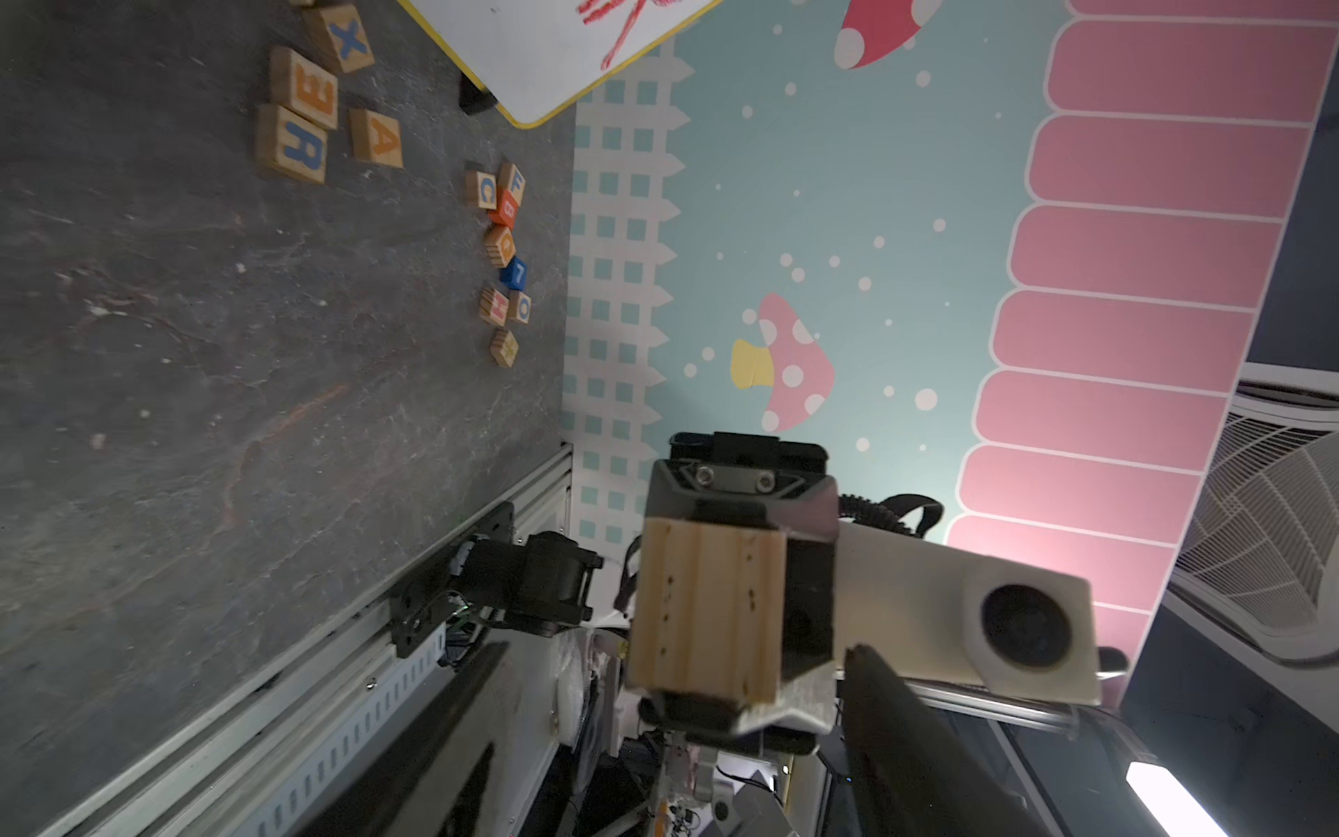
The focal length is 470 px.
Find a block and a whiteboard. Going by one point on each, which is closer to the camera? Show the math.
Block: at (290, 141), depth ≈ 26.6 cm
Whiteboard: at (527, 50), depth ≈ 40.5 cm
Compare the depths: 26.6 < 40.5
Closer to the camera: block
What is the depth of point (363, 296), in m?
0.346
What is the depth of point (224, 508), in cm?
26.8
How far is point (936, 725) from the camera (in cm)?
7.2
